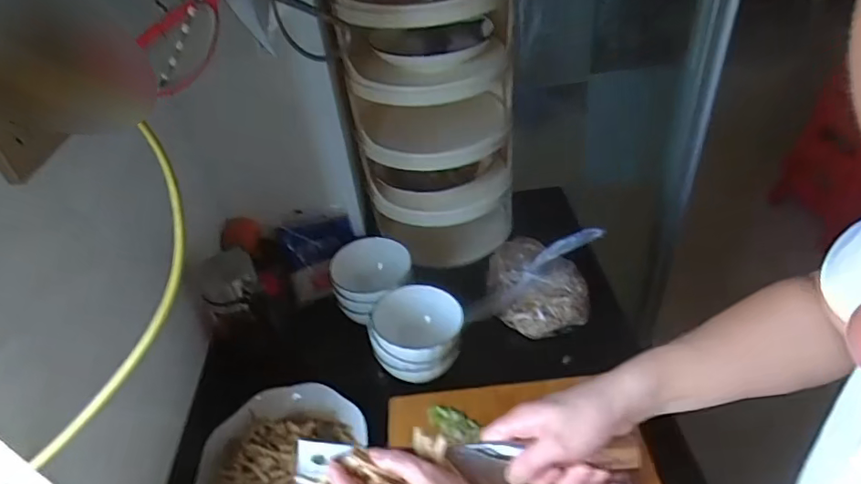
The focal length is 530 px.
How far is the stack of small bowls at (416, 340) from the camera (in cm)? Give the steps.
Endpoints: (415, 284), (415, 383)
Actual size ≈ 12.8 cm
Size in pixels = 383 - 284 = 99 px
Depth = focal length * actual size / size in pixels = 530 * 12.8 / 99 = 68.5 cm
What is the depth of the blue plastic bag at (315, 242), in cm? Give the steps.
Endpoints: (280, 251), (352, 226)
Actual size ≈ 11.7 cm
Size in pixels = sqrt((352 - 280)^2 + (251 - 226)^2) = 76 px
Depth = focal length * actual size / size in pixels = 530 * 11.7 / 76 = 81.6 cm
